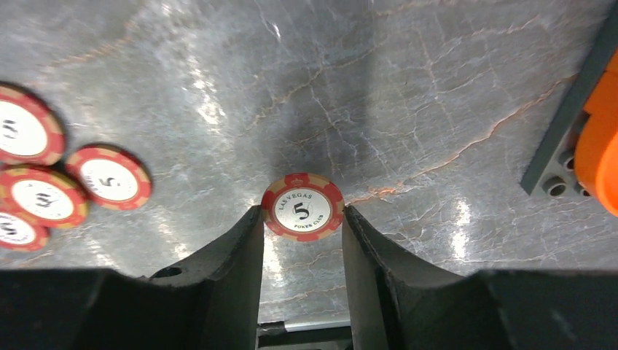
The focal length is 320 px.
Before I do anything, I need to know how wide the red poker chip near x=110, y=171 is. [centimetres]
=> Approximately 3.9 centimetres.
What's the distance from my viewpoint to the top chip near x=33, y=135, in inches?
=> Approximately 5.5 inches.
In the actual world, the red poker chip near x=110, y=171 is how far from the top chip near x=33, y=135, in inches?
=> Approximately 1.3 inches.
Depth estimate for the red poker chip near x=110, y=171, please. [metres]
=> Approximately 0.154 metres.
